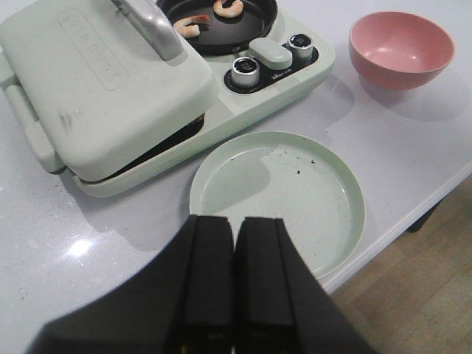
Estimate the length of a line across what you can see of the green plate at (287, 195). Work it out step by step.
Actual size ≈ 18.4 cm
Edge pixels: (206, 158), (363, 231)
Size in pixels = √((363 - 206)² + (231 - 158)²) = 173 px
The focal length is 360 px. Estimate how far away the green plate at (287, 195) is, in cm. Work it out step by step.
Distance from the camera = focal length · actual size / size in pixels = 360 · 18.4 / 173 = 38.3 cm
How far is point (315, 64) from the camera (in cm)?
45.2
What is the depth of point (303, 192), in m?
0.406
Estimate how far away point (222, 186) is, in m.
0.410
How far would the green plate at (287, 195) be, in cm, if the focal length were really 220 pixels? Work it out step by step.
Distance from the camera = focal length · actual size / size in pixels = 220 · 18.4 / 173 = 23.4 cm
